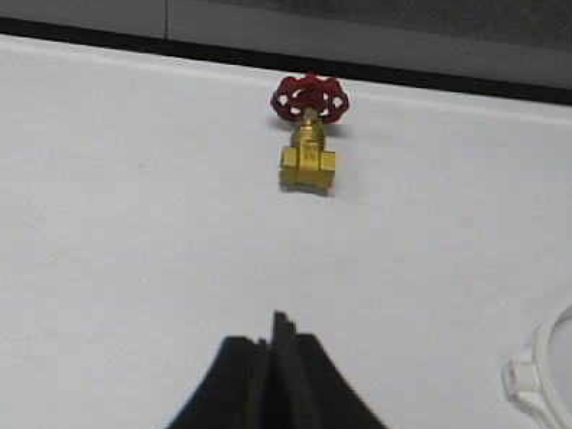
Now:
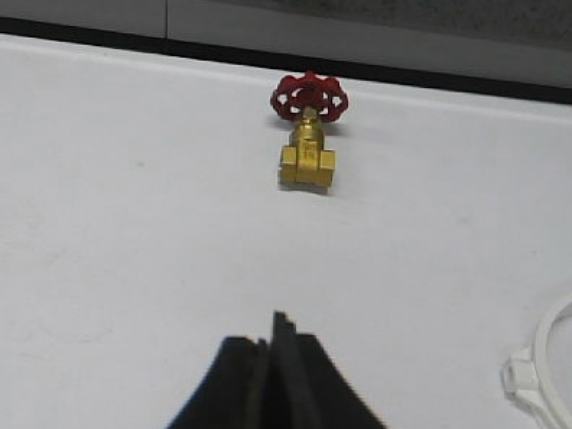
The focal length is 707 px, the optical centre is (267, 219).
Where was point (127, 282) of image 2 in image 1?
[127, 283]
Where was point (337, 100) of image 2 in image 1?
[337, 101]
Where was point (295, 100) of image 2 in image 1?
[295, 101]
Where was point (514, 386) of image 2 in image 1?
[516, 388]
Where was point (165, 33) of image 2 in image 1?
[165, 34]
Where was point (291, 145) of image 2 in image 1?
[291, 146]
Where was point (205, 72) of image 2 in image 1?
[205, 73]
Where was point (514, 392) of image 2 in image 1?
[516, 394]
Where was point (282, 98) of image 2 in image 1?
[282, 99]
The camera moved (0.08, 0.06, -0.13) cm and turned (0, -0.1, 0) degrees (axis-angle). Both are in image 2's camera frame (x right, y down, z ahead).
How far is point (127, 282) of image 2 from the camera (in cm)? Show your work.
Same point in image 1: (127, 283)
Lens distortion: small
Without the rotation = (127, 283) rotated by (0, 0.1, 0) degrees = (128, 283)
Disparity in x = 128 - 127 = 1 px, too small to triangulate
Estimated depth ≈ 39.9 cm
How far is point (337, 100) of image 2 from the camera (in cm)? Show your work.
Same point in image 1: (337, 101)
Lens distortion: small
Without the rotation = (337, 101) rotated by (0, 0.1, 0) degrees = (338, 101)
Disparity in x = 338 - 337 = 1 px, too small to triangulate
Estimated depth ≈ 50.0 cm
